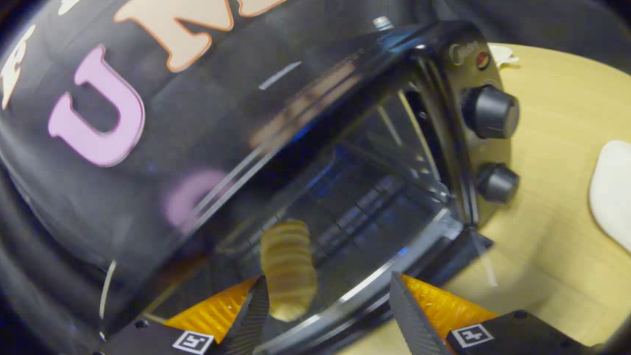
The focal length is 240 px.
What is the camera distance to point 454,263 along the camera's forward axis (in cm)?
15.4

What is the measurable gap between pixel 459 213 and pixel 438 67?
12.7 cm

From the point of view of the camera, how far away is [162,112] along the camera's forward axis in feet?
1.539

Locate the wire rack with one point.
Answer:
[383, 191]

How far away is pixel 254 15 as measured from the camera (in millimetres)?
429

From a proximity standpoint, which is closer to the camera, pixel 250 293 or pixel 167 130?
pixel 250 293

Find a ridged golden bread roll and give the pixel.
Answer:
[288, 268]

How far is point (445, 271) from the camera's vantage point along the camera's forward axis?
6.08 inches

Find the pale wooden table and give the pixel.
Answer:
(553, 280)

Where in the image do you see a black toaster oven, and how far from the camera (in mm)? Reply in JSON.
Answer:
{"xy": [435, 58], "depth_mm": 78}

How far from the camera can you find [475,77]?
0.089m

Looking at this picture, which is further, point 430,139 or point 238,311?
point 430,139

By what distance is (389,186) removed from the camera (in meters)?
0.228

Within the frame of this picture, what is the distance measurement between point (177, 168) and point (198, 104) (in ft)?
0.625

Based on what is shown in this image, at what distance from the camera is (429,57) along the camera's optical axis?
0.257 feet

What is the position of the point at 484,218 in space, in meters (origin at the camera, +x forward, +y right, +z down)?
(0.162, 0.139, 0.038)

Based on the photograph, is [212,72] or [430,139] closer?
[430,139]

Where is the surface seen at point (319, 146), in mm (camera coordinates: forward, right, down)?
(81, 1, -12)

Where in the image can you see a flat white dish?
[627,199]

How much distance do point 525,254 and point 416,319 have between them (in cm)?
14.6

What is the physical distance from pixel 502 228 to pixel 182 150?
631 millimetres

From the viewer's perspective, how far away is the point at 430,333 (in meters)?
0.064
